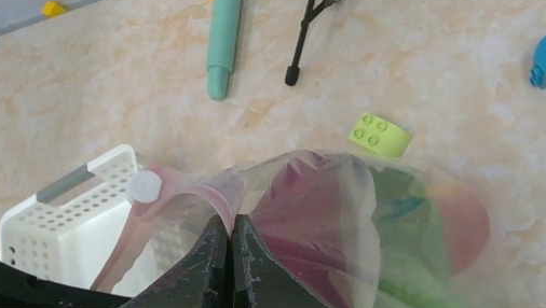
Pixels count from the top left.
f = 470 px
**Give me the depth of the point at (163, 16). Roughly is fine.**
From the lens, the point at (163, 16) is about 661 millimetres away.

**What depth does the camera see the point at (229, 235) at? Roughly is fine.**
The camera sees the point at (229, 235) at a depth of 128 millimetres.

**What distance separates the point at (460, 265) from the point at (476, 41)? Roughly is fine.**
The distance of the point at (460, 265) from the point at (476, 41) is about 215 millimetres.

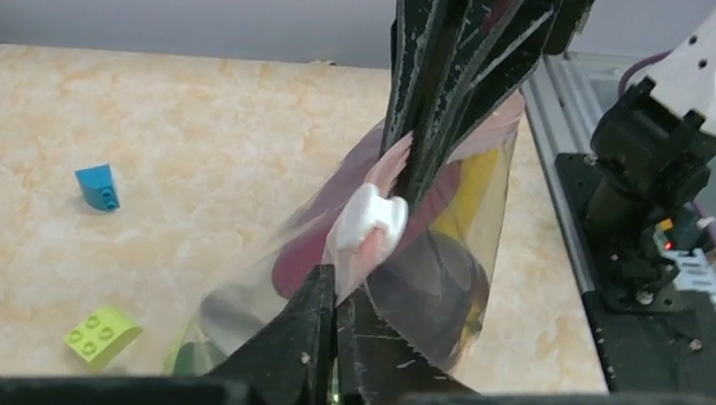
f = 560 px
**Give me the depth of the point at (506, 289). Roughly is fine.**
From the lens, the point at (506, 289) is about 501 millimetres away.

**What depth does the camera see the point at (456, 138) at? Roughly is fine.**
The camera sees the point at (456, 138) at a depth of 171 millimetres.

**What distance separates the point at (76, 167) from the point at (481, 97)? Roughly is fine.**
The distance of the point at (76, 167) from the point at (481, 97) is about 498 millimetres.

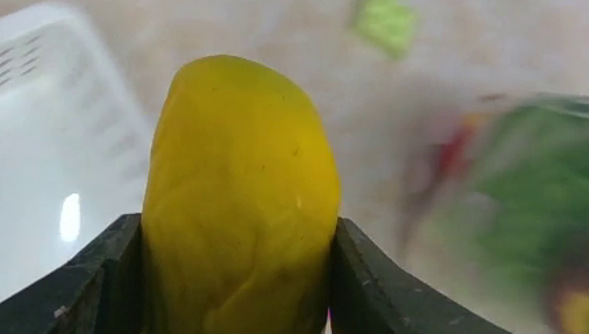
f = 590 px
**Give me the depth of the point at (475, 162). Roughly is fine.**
From the lens, the point at (475, 162) is about 388 millimetres away.

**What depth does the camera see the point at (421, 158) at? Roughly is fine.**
The camera sees the point at (421, 158) at a depth of 460 millimetres.

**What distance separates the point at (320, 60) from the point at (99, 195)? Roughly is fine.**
The distance of the point at (320, 60) from the point at (99, 195) is about 185 millimetres.

